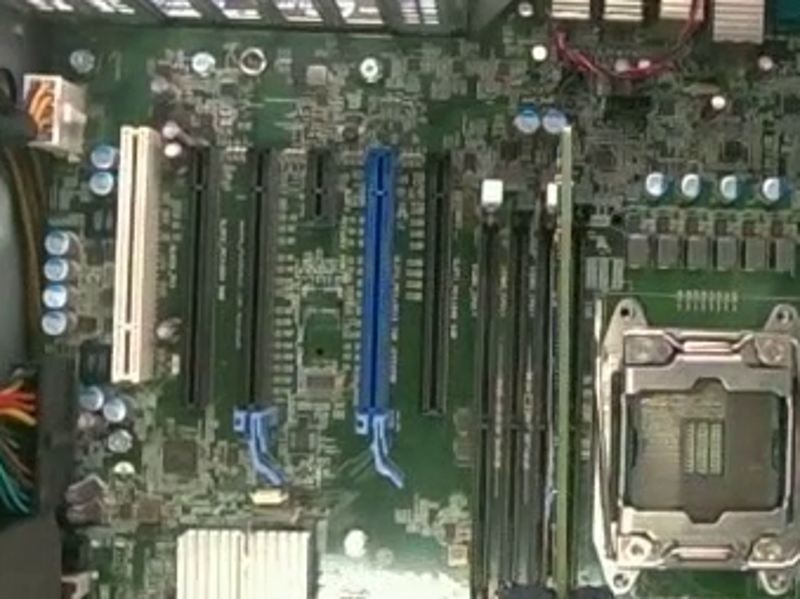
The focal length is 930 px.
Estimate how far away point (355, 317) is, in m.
0.32
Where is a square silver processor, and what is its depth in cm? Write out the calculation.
Position in the image: (706, 482)
Edge pixels: (706, 331), (706, 569)
Apparent span = 569 - 331 = 238 px
True span ≈ 8.3 cm
Distance = focal length * true span / apparent span = 930 * 8.3 / 238 = 32.4 cm
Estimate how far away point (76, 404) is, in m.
0.31
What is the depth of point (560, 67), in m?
0.33
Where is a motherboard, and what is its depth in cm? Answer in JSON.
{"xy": [437, 324], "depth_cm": 32.3}
